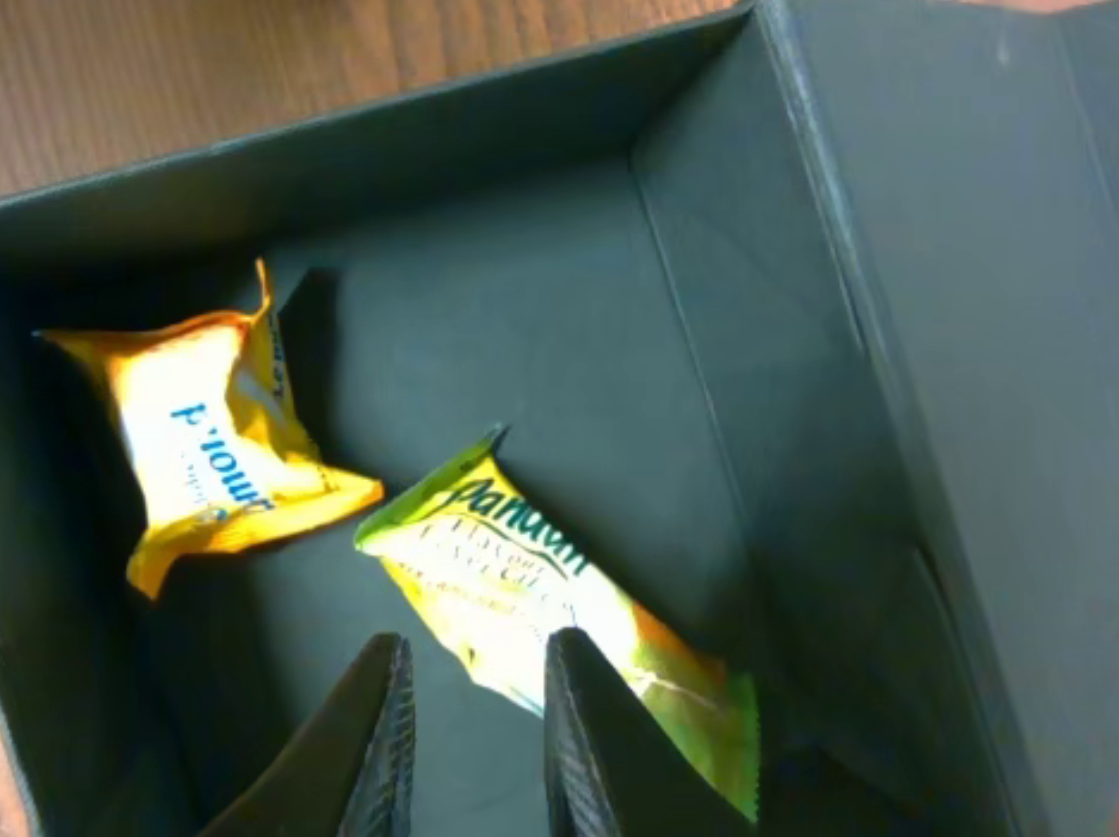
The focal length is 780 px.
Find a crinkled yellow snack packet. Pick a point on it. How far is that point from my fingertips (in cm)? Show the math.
Where the fingertips would meet: at (466, 691), depth ≈ 9.5 cm
Crinkled yellow snack packet: at (239, 482), depth ≈ 17.9 cm
Ahead = object depth - fingertip depth = 17.9 - 9.5 = 8.4 cm
Right of the fingertips ≈ -5.3 cm
Down from the fingertips ≈ -1.7 cm
Total distance = √(ahead² + right² + down²) = √(8.4² + (-5.3)² + (-1.7)²) = 10.1 cm
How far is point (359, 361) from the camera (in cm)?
22.0
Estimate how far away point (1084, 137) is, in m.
0.256
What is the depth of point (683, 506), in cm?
23.4
